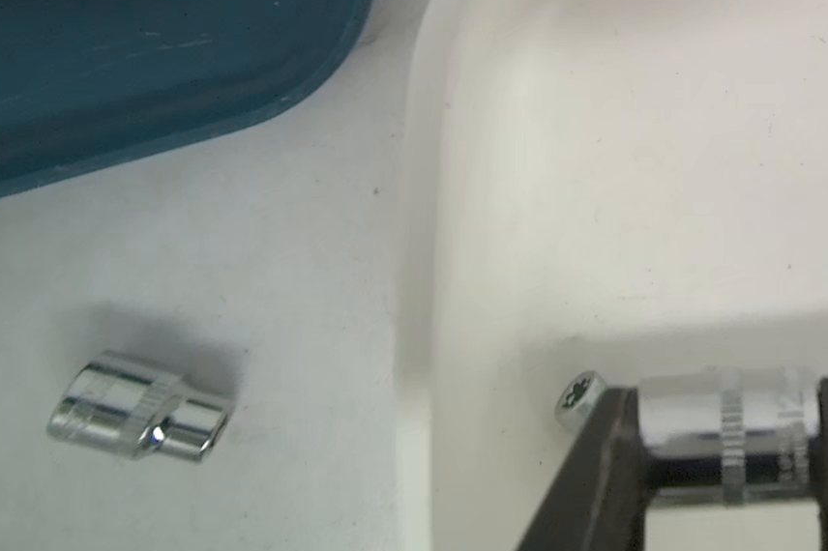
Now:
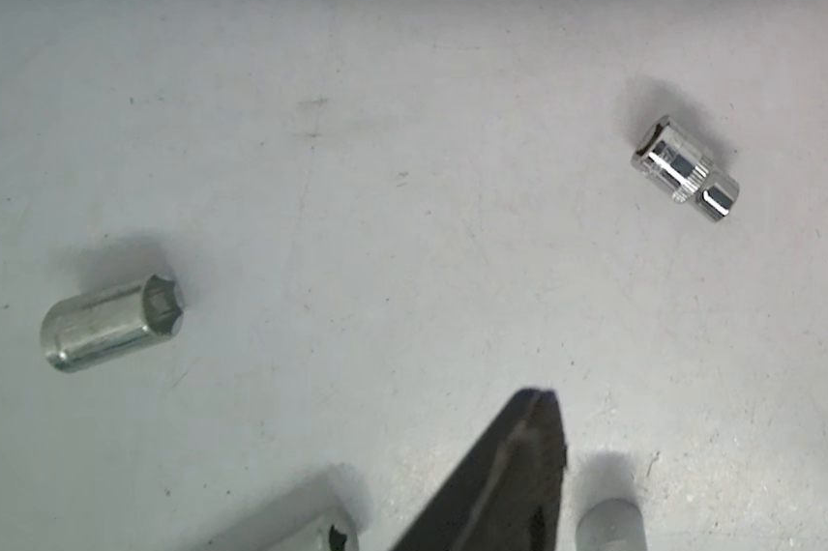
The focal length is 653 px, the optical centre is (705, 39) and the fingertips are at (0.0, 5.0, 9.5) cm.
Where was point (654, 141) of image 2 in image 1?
[65, 397]
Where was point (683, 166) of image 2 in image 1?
[110, 416]
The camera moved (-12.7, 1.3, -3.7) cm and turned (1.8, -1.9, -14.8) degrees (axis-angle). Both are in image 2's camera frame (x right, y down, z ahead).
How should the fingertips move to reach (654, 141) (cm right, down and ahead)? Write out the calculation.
In image 1: (65, 397)
Lens distortion: small
Corrected for the turn = (65, 397) rotated by (-1.8, 1.9, 14.8) degrees = (28, 241)
Parallax in x = 28 − 654 = -626 px
Pixels from centre = 28 − 705 = -677 px
Depth = (focal length × move right − pixels from centre × move ahead) ÷ parallax = (653 × (-12.7) − (-677) × (-3.7)) ÷ (-626) = (-8293.1 − 2504.9) ÷ (-626) = -10798 ÷ (-626) = 17.2 cm
Right of the camera ≈ -1.4 cm
Down from the camera ≈ 2.5 cm
From the fingertips = (right, down, depth) − fingertips = (-1.4, 2.5, 17.2) − (0.0, 5.0, 9.5) = (-1.4, -2.5, 7.7) cm
Between the fingers? no
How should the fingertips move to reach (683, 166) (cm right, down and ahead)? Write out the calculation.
In image 1: (110, 416)
Lens distortion: small
Corrected for the turn = (110, 416) rotated by (-1.8, 1.9, 14.8) degrees = (63, 271)
Parallax in x = 63 − 683 = -620 px
Pixels from centre = 63 − 705 = -642 px
Depth = (focal length × move right − pixels from centre × move ahead) ÷ parallax = (653 × (-12.7) − (-642) × (-3.7)) ÷ (-620) = (-8293.1 − 2375.4) ÷ (-620) = -10668.5 ÷ (-620) = 17.2 cm
Right of the camera ≈ -0.6 cm
Down from the camera ≈ 3.2 cm
From the fingertips = (right, down, depth) − fingertips = (-0.6, 3.2, 17.2) − (0.0, 5.0, 9.5) = (-0.6, -1.8, 7.7) cm
Between the fingers? no
